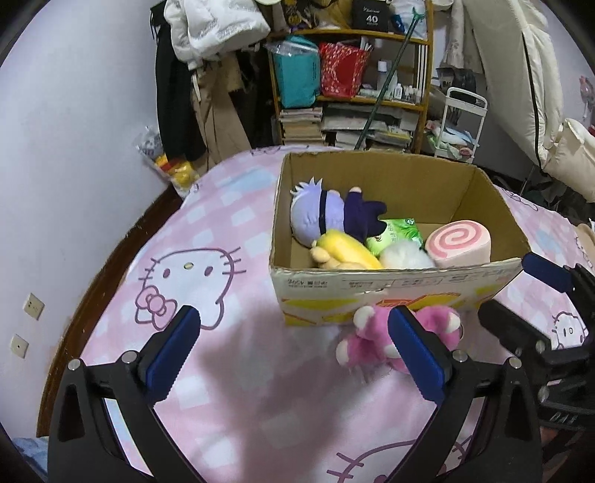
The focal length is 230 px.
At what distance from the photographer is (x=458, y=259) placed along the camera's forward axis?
18.8 cm

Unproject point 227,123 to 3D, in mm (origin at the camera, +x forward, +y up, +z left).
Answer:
(914, 538, 307)

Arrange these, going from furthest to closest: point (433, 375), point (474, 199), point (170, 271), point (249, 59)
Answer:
point (249, 59)
point (170, 271)
point (474, 199)
point (433, 375)

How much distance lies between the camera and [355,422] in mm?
156

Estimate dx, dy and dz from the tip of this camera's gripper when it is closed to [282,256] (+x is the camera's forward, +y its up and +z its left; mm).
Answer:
(56, 23, 9)

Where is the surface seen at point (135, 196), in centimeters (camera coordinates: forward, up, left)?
(92.1, 22.5, 78.6)

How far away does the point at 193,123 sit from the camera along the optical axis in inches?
32.69

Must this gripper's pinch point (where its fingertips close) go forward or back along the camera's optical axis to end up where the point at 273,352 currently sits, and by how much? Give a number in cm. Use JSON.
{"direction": "forward", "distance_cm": 7.8}

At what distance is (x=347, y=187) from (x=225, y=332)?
212 mm

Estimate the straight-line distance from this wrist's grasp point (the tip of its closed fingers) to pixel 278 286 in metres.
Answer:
0.024

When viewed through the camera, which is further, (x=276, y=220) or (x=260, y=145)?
(x=260, y=145)

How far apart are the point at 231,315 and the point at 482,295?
0.273m

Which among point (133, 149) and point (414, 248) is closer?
point (414, 248)

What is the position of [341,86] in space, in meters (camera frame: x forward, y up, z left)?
(0.801, 0.664, -0.198)

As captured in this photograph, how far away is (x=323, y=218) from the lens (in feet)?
0.767

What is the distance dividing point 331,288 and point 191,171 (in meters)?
1.038

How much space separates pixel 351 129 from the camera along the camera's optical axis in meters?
0.944

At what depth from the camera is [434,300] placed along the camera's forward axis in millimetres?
172

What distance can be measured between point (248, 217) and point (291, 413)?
0.889ft

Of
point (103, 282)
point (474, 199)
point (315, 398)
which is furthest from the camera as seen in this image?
point (103, 282)

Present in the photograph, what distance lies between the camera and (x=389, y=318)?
10.8 cm

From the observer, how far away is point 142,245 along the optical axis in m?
1.001

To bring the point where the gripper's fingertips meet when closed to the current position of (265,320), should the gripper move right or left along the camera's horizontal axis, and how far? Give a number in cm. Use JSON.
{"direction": "left", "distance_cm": 3.0}

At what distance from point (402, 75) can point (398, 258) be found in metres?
1.169

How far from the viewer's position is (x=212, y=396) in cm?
17.7

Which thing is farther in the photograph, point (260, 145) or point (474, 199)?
point (260, 145)

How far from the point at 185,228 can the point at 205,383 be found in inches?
9.97
